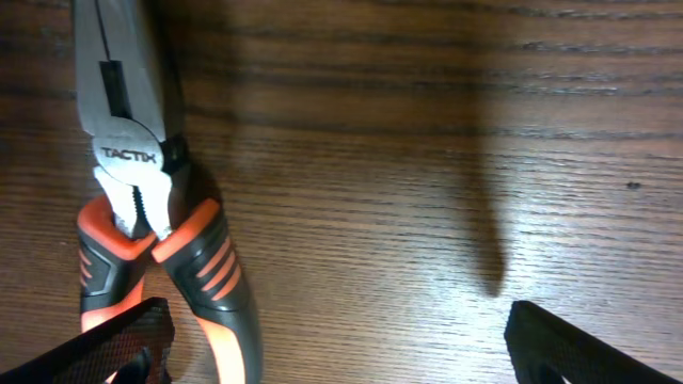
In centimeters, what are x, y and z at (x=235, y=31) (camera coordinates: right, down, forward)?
(-2.3, -3.6, 7.7)

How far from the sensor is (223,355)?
0.101 m

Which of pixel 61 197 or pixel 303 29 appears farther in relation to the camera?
pixel 61 197

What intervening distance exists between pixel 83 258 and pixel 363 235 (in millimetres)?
74

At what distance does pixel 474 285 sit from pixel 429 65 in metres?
0.065

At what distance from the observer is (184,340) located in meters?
0.125

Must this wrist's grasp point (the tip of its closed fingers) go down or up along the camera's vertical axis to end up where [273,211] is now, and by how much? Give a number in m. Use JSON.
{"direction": "up", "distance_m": 0.029}

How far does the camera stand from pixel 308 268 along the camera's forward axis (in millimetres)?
105

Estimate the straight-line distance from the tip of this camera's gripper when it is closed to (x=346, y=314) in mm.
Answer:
19

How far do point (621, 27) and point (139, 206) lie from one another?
11.4 centimetres

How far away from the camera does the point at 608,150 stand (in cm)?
8.2

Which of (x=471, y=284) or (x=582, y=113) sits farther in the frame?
(x=471, y=284)

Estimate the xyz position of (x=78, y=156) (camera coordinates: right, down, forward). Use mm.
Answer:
(-71, -9, 94)

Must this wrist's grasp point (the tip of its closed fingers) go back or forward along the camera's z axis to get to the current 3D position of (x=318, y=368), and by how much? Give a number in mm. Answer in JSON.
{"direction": "forward", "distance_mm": 31}

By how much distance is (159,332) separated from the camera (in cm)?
8.9

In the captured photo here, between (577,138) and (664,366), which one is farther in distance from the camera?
(664,366)

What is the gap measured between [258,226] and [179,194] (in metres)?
0.024

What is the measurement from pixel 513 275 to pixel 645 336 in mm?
50

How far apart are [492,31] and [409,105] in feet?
0.074

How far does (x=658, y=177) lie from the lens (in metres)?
0.084

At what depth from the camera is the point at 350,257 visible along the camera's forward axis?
0.335 ft

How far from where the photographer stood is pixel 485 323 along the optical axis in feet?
0.361

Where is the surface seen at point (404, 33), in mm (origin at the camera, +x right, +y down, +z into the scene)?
(14, -34, 74)

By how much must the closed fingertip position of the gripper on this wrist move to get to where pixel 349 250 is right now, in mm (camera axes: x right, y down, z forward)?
(3, -18, 6)

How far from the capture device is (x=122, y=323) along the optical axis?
0.076 meters
